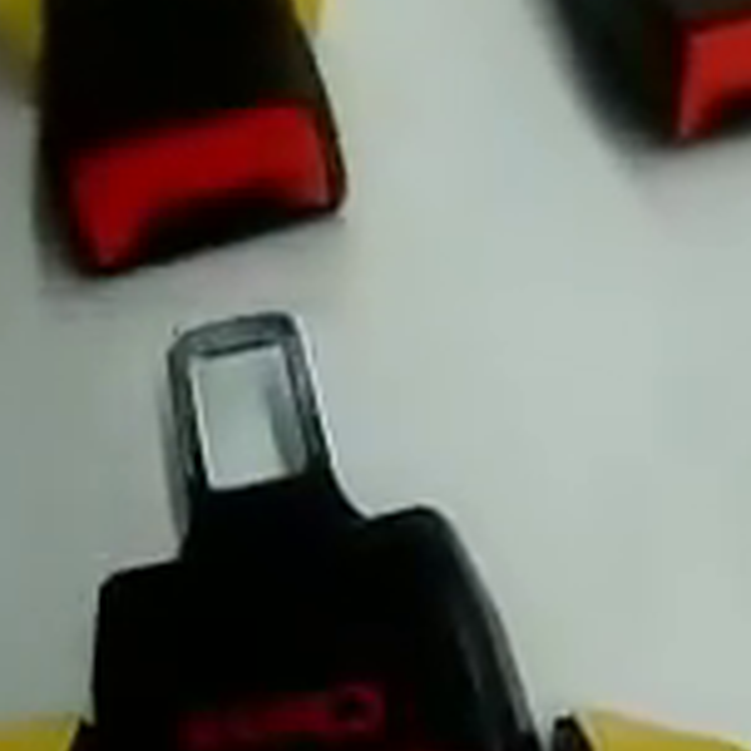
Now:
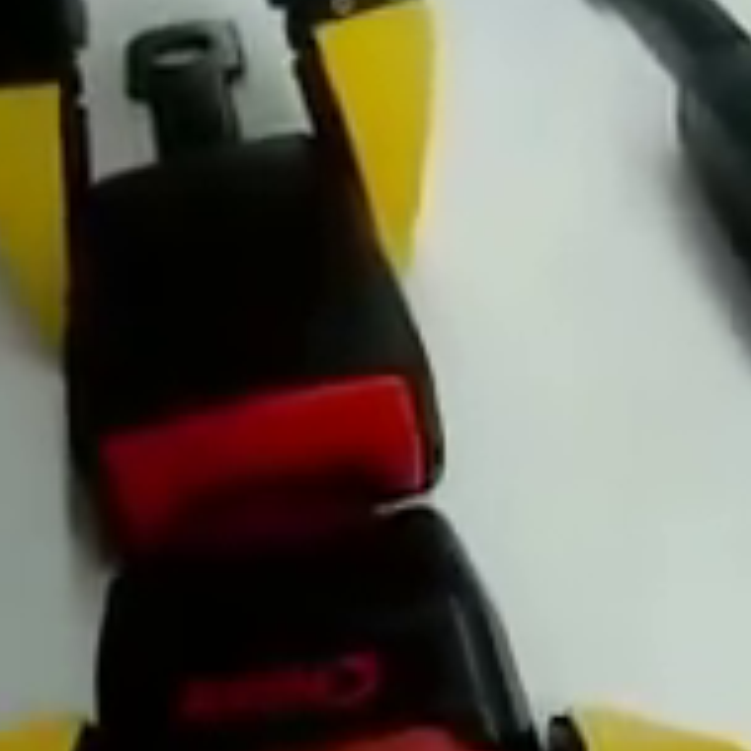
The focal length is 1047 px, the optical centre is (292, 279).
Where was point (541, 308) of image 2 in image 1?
[415, 70]
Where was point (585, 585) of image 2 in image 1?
[434, 269]
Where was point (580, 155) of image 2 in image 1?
out of view
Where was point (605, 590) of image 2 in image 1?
[450, 273]
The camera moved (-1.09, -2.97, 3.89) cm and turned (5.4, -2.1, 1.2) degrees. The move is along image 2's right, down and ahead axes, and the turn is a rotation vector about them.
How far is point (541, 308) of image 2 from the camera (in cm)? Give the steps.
Match in image 1: (415, 70)
Lens distortion: small
Without the rotation = (415, 70) rotated by (-5.4, 2.1, -1.2) degrees = (449, 167)
Parallax in y = 167 - 308 = -141 px
Pixels from centre = 167 - 279 = -112 px
Depth = (focal length * move down - pixels from centre * move ahead) / parallax = (1047 * (-2.97) - (-112) * 3.89) / (-141) = (-3109.59 - (-435.68)) / (-141) = -2673.91 / (-141) = 19.0 cm
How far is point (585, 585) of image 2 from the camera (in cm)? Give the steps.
Match in image 1: (434, 269)
Lens distortion: too large to triangulate
Estimated depth ≈ 14.4 cm
